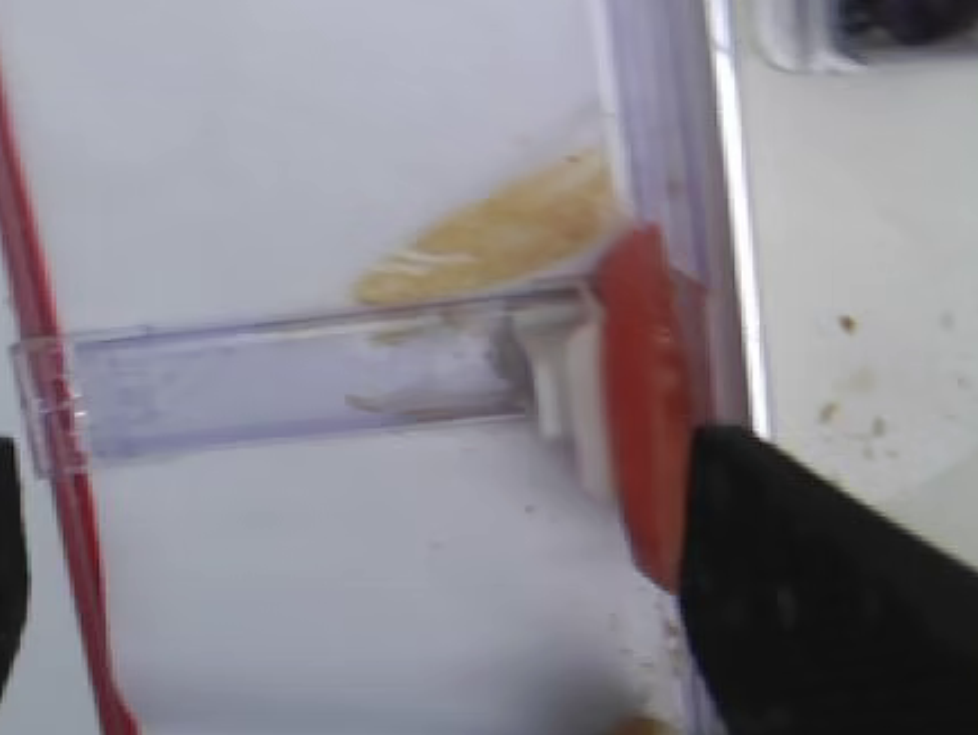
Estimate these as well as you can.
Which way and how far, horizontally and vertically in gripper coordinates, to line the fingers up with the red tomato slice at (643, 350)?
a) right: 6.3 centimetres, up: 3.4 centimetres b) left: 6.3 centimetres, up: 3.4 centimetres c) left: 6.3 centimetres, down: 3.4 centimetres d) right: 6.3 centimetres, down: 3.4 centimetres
d) right: 6.3 centimetres, down: 3.4 centimetres
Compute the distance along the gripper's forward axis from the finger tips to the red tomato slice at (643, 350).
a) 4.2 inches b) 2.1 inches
a) 4.2 inches
